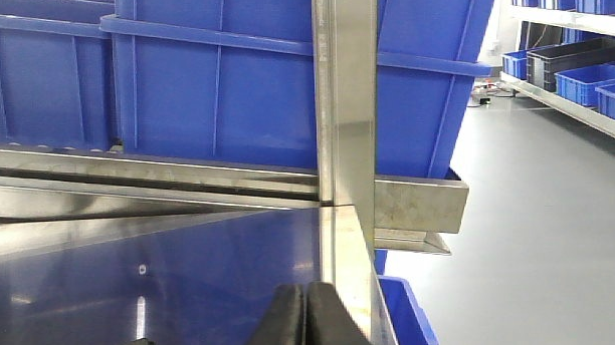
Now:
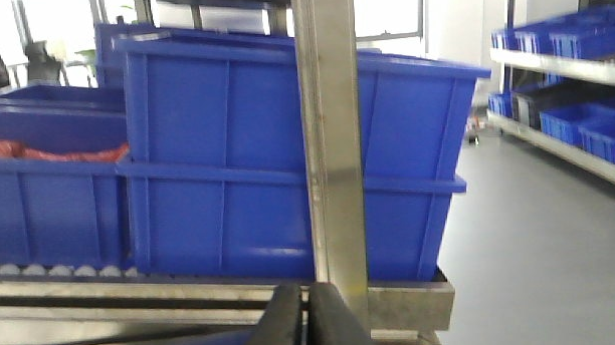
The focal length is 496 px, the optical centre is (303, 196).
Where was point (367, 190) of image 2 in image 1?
[380, 65]
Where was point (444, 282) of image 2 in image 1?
[458, 180]
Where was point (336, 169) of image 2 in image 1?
[347, 21]
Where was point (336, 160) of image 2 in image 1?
[348, 9]
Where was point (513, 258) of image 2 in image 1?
[519, 213]
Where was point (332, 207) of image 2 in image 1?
[340, 69]
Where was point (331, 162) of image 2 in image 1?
[342, 11]
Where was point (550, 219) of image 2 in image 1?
[559, 178]
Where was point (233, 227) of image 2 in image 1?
[230, 105]
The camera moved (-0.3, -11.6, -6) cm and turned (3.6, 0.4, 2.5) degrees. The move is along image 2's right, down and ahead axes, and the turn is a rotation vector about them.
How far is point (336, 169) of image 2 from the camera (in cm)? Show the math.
In image 1: (347, 21)
Lens distortion: small
With the camera's turn undone = (347, 21) rotated by (-3.6, -0.4, -2.5) degrees = (336, 54)
Parallax in y = 54 − 169 = -115 px
Pixels from centre = 54 − 196 = -142 px
Depth = (focal length × move down − pixels from centre × move ahead) / parallax = (496 × (-11.6) − (-142) × (-6)) / (-115) = (-5753.6 − 852) / (-115) = -6605.6 / (-115) = 57.4 cm
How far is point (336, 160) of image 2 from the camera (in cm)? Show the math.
In image 1: (348, 9)
Lens distortion: small
With the camera's turn undone = (348, 9) rotated by (-3.6, -0.4, -2.5) degrees = (336, 42)
Parallax in y = 42 − 160 = -118 px
Pixels from centre = 42 − 196 = -154 px
Depth = (focal length × move down − pixels from centre × move ahead) / parallax = (496 × (-11.6) − (-154) × (-6)) / (-118) = (-5753.6 − 924) / (-118) = -6677.6 / (-118) = 56.6 cm
